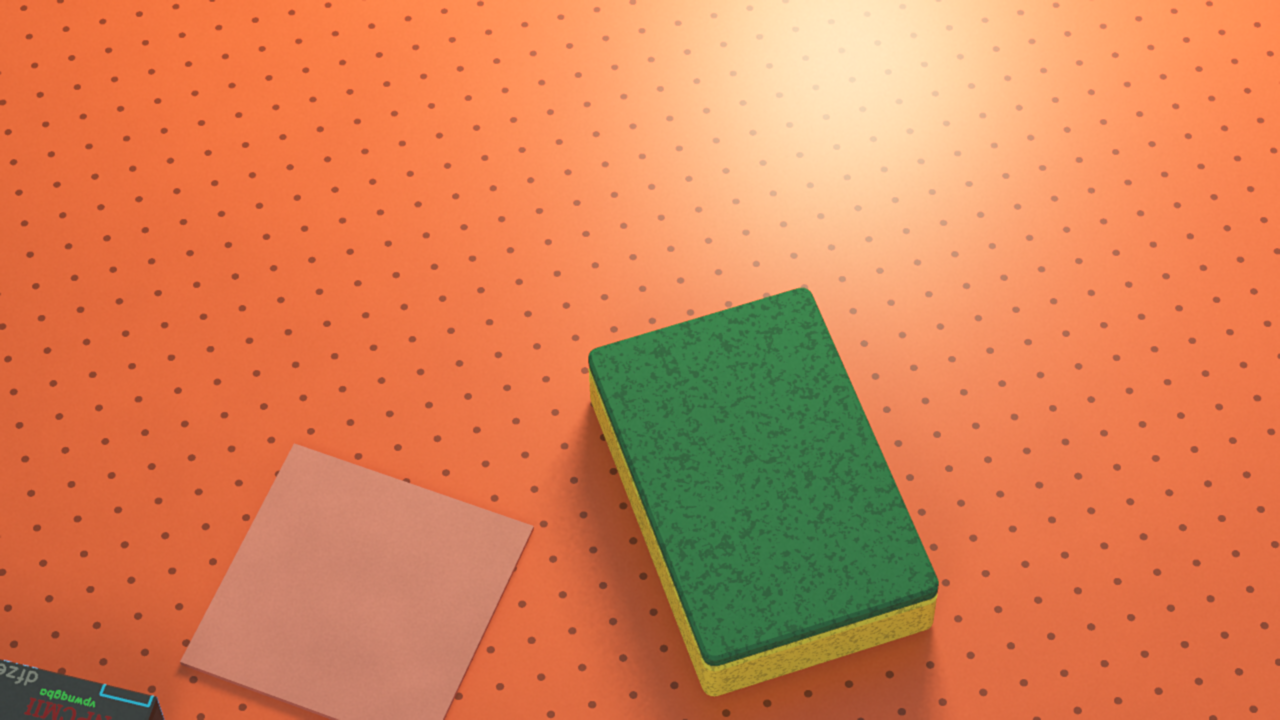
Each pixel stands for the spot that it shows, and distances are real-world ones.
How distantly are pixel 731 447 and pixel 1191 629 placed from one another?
0.145 m

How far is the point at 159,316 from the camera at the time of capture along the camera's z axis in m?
0.984

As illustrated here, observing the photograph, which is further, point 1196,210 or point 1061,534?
point 1196,210

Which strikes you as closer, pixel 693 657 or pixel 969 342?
pixel 693 657

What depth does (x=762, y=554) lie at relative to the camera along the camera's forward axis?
2.977ft

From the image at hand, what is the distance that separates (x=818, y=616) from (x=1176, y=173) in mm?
211

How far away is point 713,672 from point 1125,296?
0.191 meters

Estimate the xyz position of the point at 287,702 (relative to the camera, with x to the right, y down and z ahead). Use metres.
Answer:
(-0.102, 0.099, 0.913)

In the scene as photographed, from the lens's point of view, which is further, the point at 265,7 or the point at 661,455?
the point at 265,7

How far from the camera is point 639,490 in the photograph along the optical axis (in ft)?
3.019

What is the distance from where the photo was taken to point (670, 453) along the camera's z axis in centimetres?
92.5

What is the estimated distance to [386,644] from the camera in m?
0.921

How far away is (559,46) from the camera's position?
103.7cm

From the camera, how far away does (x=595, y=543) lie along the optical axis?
3.084 feet

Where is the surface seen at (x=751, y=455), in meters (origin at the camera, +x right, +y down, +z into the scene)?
(0.033, 0.028, 0.925)

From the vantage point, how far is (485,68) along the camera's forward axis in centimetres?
103.3

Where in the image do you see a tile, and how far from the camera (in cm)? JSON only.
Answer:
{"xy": [357, 593], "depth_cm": 93.0}

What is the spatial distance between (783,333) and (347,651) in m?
0.161
